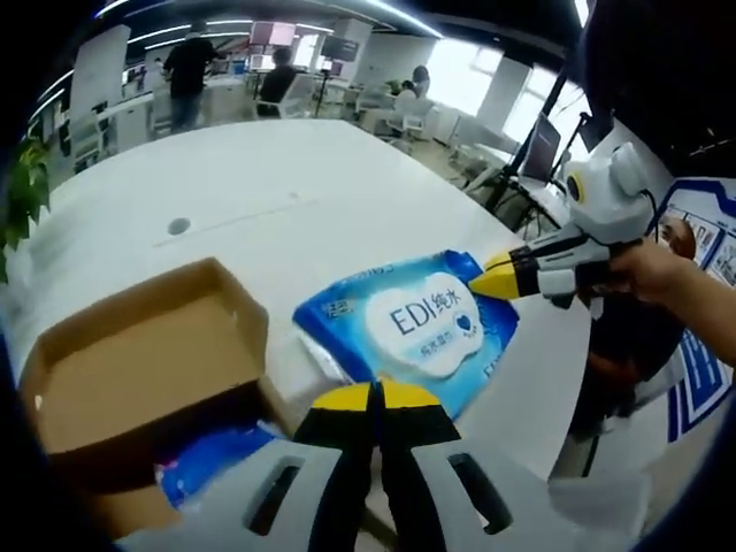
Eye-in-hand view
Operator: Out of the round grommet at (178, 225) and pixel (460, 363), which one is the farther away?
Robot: the round grommet at (178, 225)
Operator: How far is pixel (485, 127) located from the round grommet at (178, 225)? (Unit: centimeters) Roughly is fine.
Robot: about 490 cm
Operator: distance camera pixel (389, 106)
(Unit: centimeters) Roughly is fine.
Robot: about 302 cm
